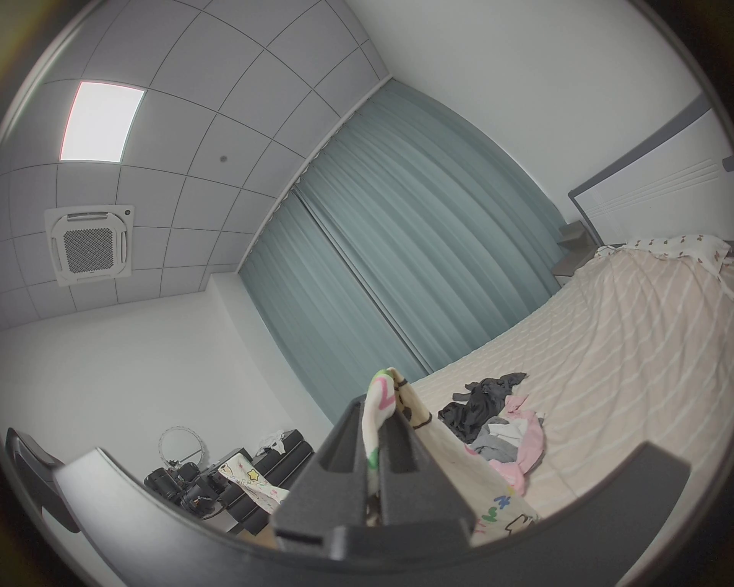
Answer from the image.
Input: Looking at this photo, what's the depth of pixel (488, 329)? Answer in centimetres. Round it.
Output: Roughly 147 cm.
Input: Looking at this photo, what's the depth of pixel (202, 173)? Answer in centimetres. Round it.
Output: Roughly 128 cm.
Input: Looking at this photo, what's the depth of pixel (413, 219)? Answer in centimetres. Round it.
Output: Roughly 162 cm.
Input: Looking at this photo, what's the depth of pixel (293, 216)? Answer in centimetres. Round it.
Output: Roughly 219 cm.
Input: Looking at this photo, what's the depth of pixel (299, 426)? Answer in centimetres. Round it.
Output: Roughly 206 cm.
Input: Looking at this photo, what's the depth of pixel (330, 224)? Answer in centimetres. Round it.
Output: Roughly 197 cm.
